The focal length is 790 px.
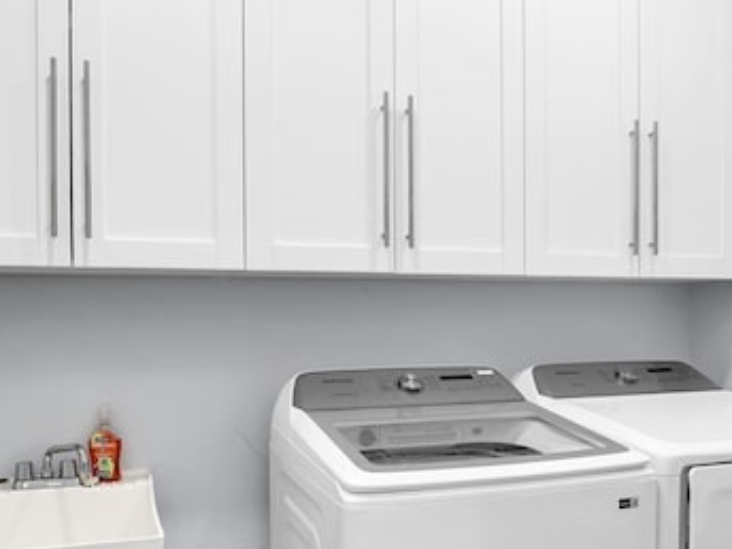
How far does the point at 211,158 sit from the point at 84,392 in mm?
706

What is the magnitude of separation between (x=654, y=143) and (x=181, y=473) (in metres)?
1.60

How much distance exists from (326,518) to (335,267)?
628 millimetres

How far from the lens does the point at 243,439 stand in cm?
222

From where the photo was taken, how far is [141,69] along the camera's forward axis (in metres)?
1.84

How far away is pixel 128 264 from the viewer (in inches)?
71.9

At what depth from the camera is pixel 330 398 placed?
2036 millimetres

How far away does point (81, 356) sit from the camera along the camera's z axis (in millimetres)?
2113

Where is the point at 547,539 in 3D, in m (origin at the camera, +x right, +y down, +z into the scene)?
(0.36, 0.53, 1.54)

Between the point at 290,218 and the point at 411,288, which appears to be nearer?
the point at 290,218

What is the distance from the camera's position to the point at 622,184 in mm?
2183

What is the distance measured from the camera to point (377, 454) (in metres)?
1.85

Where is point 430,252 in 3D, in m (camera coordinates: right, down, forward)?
(0.17, -0.06, 2.02)

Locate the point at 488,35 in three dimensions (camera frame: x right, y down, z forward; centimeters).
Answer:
(32, -63, 207)

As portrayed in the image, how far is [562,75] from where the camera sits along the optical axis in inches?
84.0

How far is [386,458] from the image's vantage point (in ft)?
6.00

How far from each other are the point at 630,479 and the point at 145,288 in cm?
131

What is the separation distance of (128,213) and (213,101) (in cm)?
32

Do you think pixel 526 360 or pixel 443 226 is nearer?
pixel 443 226

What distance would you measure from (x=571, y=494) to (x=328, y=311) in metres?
0.95

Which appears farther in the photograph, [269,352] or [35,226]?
[269,352]
